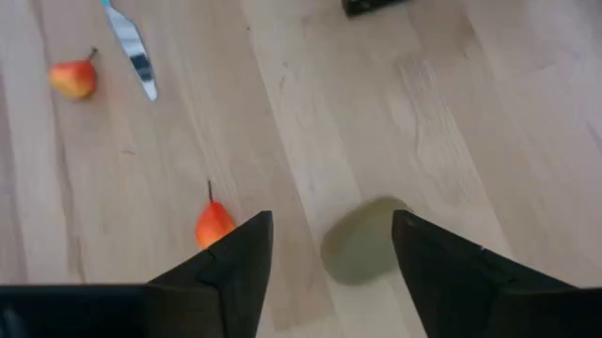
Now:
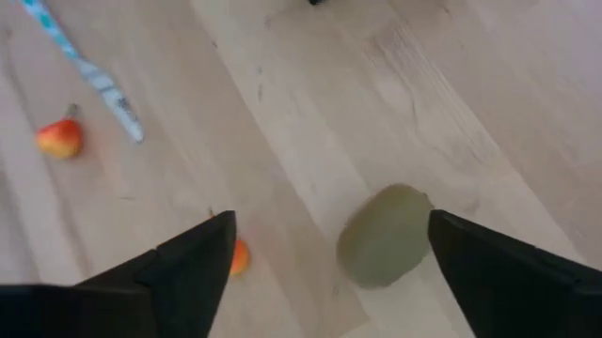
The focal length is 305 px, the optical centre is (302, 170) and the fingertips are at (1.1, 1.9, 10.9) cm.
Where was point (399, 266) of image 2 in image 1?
[376, 268]
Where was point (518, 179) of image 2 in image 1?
[493, 217]
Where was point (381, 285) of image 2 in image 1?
[354, 284]
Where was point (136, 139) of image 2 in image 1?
[150, 97]
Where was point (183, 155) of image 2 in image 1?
[194, 124]
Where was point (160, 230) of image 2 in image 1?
[156, 193]
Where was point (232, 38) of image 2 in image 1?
[267, 27]
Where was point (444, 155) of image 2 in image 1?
[435, 182]
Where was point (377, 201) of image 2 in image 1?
[370, 208]
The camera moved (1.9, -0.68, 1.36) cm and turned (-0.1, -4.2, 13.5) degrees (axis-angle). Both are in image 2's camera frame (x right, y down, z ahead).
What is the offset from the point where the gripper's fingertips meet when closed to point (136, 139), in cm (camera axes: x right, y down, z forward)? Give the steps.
Same point in image 1: (150, 97)
Lens distortion: small
Corrected for the turn = (150, 97) rotated by (0.1, 4.2, -13.5) degrees = (164, 133)
Disparity in x = 164 - 136 = 28 px
Pixels from centre = 164 - 302 = -138 px
Depth = (focal length * move right - pixels from centre * move ahead) / disparity = (305 * 1.9 - (-138) * 1.36) / 28 = (579.5 - (-187.68)) / 28 = 767.18 / 28 = 27.4 cm
Right of the camera = (x - centre x) * depth / focal length = (136 - 302) * 27.4 / 305 = -14.9 cm
Down from the camera = (y - centre y) * depth / focal length = (139 - 170) * 27.4 / 305 = -2.8 cm
From the fingertips = (right, down, depth) - fingertips = (-14.9, -2.8, 27.4) - (1.1, 1.9, 10.9) = (-16.0, -4.7, 16.5) cm
Is that point where the fingertips would close? no
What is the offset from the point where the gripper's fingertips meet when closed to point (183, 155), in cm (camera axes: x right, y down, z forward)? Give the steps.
Same point in image 1: (194, 124)
Lens distortion: small
Corrected for the turn = (194, 124) rotated by (0.1, 4.2, -13.5) degrees = (211, 148)
Disparity in x = 211 - 183 = 28 px
Pixels from centre = 211 - 302 = -91 px
Depth = (focal length * move right - pixels from centre * move ahead) / disparity = (305 * 1.9 - (-91) * 1.36) / 28 = (579.5 - (-123.76)) / 28 = 703.26 / 28 = 25.1 cm
Right of the camera = (x - centre x) * depth / focal length = (183 - 302) * 25.1 / 305 = -9.8 cm
Down from the camera = (y - centre y) * depth / focal length = (155 - 170) * 25.1 / 305 = -1.2 cm
From the fingertips = (right, down, depth) - fingertips = (-9.8, -1.2, 25.1) - (1.1, 1.9, 10.9) = (-10.9, -3.1, 14.2) cm
Is that point where the fingertips would close? no
